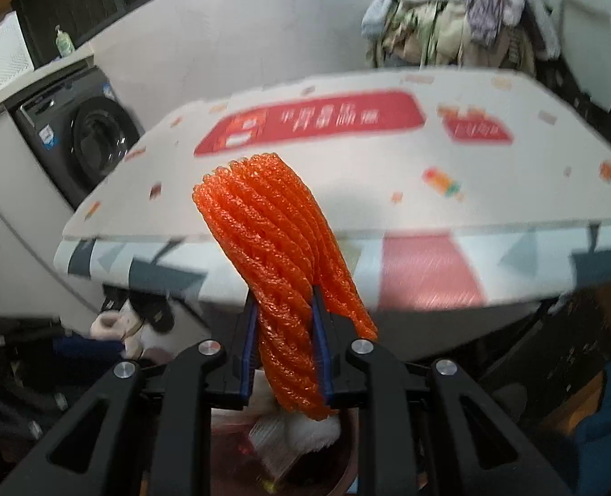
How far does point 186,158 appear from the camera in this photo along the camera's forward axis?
0.42 metres

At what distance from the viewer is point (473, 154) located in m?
0.27

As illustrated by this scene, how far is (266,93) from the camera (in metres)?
0.58

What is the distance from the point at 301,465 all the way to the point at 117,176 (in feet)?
2.08

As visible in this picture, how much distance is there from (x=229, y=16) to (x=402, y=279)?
4.241ft

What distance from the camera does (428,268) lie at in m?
0.20

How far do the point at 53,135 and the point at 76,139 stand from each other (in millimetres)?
115

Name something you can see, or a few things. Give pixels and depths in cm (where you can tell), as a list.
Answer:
- orange foam net sleeve (275,254)
- washing machine (90,137): 92.8 cm

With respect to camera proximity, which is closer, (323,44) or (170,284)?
(170,284)

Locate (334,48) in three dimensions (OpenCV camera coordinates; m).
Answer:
(0.153, -0.902, 1.030)

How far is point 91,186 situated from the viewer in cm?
85.2

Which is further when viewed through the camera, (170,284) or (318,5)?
(318,5)

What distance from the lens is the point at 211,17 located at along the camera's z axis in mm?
859

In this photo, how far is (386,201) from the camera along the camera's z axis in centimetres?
25.2

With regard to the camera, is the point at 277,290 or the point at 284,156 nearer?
the point at 277,290

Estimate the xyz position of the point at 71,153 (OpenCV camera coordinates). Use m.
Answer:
(-0.891, -0.346, 0.733)

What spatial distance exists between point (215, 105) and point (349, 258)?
1.934ft

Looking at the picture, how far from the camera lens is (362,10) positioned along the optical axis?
88.8cm
